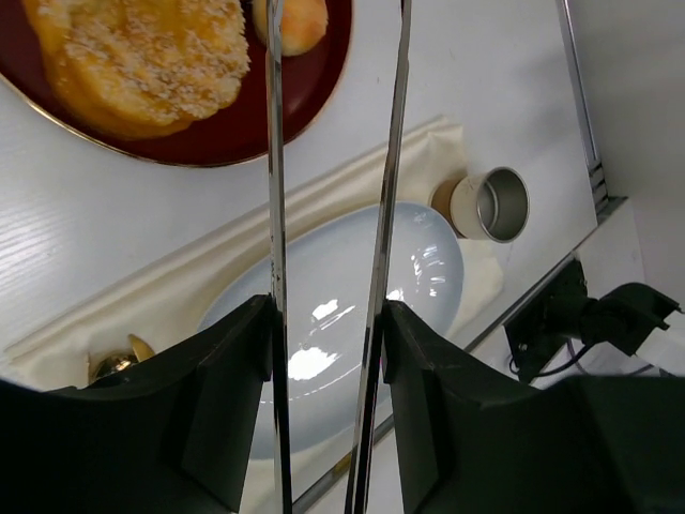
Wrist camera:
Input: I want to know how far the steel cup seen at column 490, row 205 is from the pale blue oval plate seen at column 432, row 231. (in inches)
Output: 3.3 inches
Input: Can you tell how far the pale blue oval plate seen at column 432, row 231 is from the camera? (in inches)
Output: 17.8 inches
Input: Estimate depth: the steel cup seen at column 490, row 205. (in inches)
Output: 18.9 inches
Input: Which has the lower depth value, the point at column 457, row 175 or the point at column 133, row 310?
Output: The point at column 133, row 310
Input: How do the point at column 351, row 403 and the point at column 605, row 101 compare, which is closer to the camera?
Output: The point at column 351, row 403
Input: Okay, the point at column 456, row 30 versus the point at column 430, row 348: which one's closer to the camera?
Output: The point at column 430, row 348
